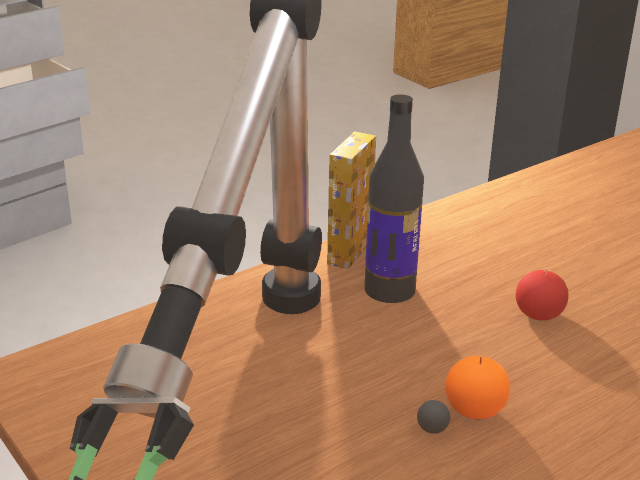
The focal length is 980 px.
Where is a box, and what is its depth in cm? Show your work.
Pixel: (349, 198)
Edge pixels: (342, 267), (354, 132)
Apparent span = √((354 − 342)² + (267 − 132)²) = 136 px
Actual span ≈ 20.5 cm
Distance from the camera = focal length × actual span / apparent span = 980 × 20.5 / 136 = 147.7 cm
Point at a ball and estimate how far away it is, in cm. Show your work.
Pixel: (433, 416)
Edge pixels: (433, 400), (433, 433)
Apparent span = 433 − 400 = 33 px
Actual span ≈ 3.9 cm
Distance from the camera = focal length × actual span / apparent span = 980 × 3.9 / 33 = 115.8 cm
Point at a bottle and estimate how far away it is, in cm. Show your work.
Pixel: (394, 212)
Edge pixels: (390, 302), (400, 94)
Apparent span = √((400 − 390)² + (302 − 94)²) = 208 px
Actual span ≈ 30.6 cm
Distance from the camera = focal length × actual span / apparent span = 980 × 30.6 / 208 = 144.2 cm
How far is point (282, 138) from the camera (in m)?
1.263
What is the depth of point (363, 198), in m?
1.491
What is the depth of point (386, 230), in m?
1.366
